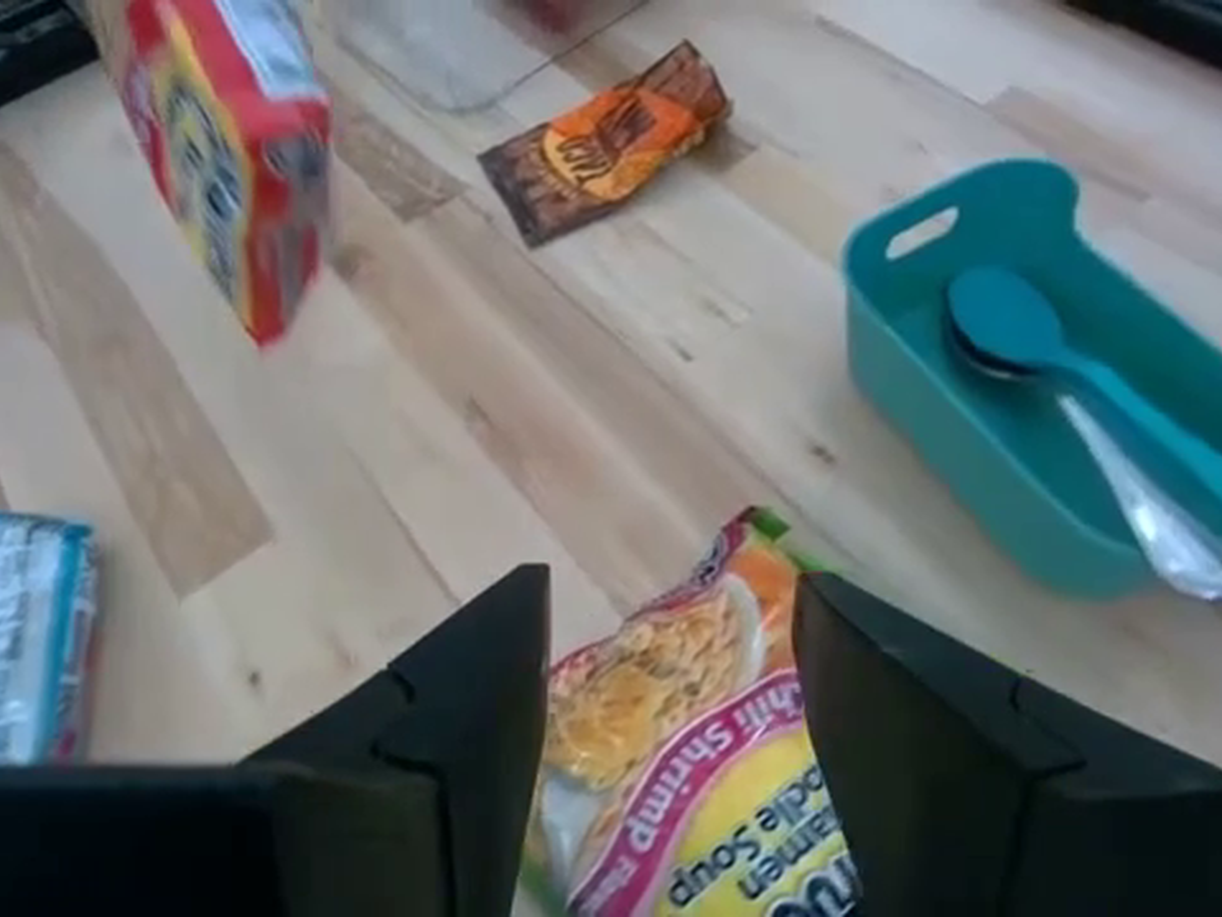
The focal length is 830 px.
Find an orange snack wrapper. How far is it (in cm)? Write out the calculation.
Position in the image: (579, 164)
Edges: (508, 203), (720, 87)
Apparent size = √((720 - 508)² + (203 - 87)²) = 242 px
True size ≈ 11.9 cm
Distance from the camera = focal length · true size / apparent size = 830 · 11.9 / 242 = 40.8 cm
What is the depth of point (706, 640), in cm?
25.5
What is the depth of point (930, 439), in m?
0.299
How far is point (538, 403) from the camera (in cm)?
35.7
